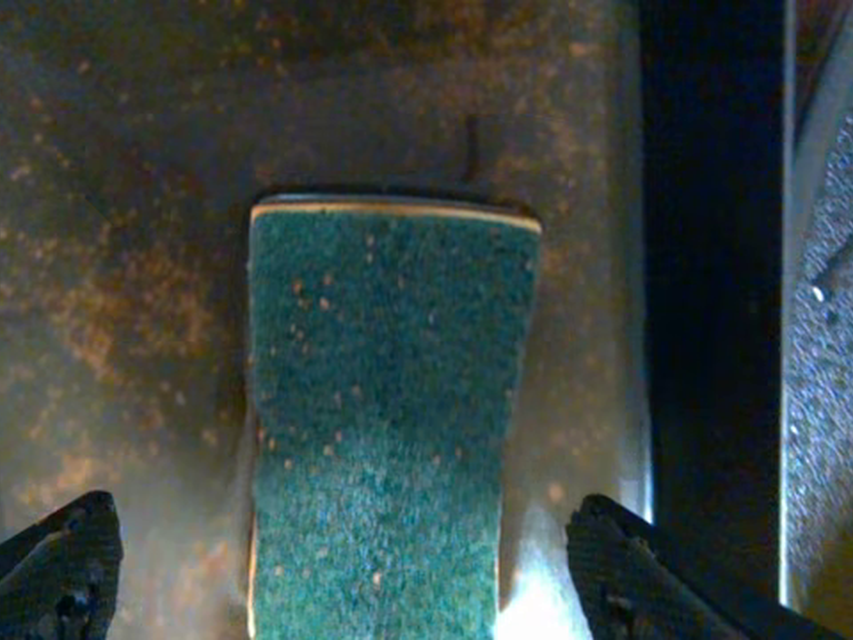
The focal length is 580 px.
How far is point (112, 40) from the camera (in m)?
0.124
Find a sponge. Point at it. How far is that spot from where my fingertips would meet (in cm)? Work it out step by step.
Where the fingertips would meet: pixel (340, 525), depth ~ 9.5 cm
Sponge: pixel (395, 276), depth ~ 10.3 cm
Forward = object depth - fingertip depth = 10.3 - 9.5 = 0.8 cm
Right of the fingertips ~ 1.0 cm
Down from the fingertips ~ -4.2 cm
Straight-line distance = sqrt(forward**2 + right**2 + down**2) = sqrt(0.8**2 + 1.0**2 + (-4.2)**2) = 4.4 cm
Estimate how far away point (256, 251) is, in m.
0.103
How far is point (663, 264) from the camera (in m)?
0.121
